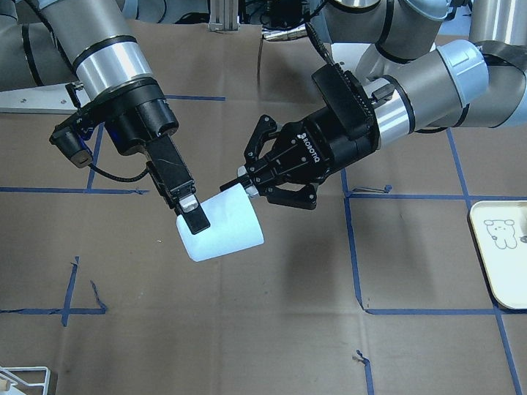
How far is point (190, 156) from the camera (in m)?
1.00
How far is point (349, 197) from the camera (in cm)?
98.0
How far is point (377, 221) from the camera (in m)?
0.95
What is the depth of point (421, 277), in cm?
90.3
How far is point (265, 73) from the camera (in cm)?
113.2
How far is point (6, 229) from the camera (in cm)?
91.0
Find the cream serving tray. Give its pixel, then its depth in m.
(524, 264), 0.923 m
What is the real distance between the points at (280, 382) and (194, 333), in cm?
16.0
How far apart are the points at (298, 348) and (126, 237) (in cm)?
36.0
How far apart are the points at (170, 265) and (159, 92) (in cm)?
39.7
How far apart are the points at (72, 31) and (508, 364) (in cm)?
79.4
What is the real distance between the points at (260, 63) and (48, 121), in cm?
47.1
